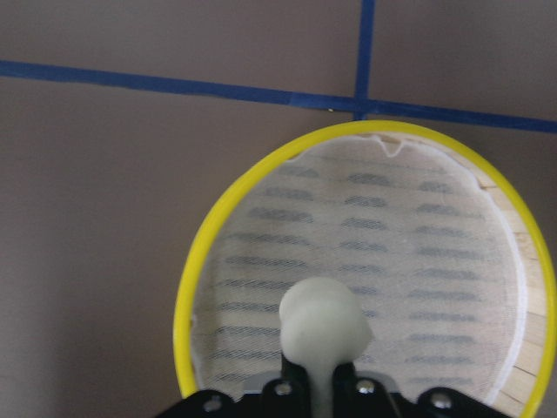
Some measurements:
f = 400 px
Input: For the log: distance between the surface at (x=359, y=172) and the bun at (x=324, y=322)? Report lengths in cm. Format: JSON
Output: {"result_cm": 13.2}
Input: Compare the depth of the bun at (x=324, y=322) and the surface at (x=359, y=172); which is closer to the camera? Format: JSON
Output: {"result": "bun at (x=324, y=322)"}
Input: Quick sanity check: the surface at (x=439, y=160) more than 13cm out from the camera? Format: JSON
Output: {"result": true}
Input: Could you estimate how far the surface at (x=506, y=124) is from the camera? Report lengths in cm. Format: JSON
Output: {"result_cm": 30.7}
Input: Which would the camera see as farther away: the surface at (x=124, y=26) or the surface at (x=436, y=121)? Format: JSON
Output: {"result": "surface at (x=436, y=121)"}
Input: Please report the distance between the lens and the surface at (x=279, y=55). Report lengths in cm. Format: JSON
Output: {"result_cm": 27.5}
